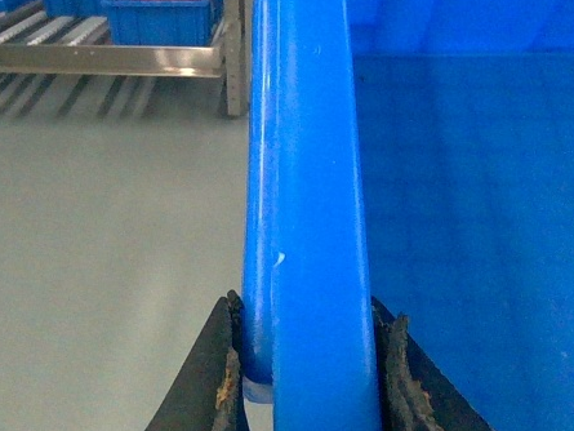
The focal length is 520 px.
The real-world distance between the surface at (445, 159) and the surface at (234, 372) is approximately 22.7 cm.
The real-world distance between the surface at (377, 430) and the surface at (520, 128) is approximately 24.9 cm.
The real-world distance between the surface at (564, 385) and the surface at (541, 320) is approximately 2.8 cm.
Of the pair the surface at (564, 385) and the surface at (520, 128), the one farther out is the surface at (520, 128).
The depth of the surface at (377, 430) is 7.9 cm.
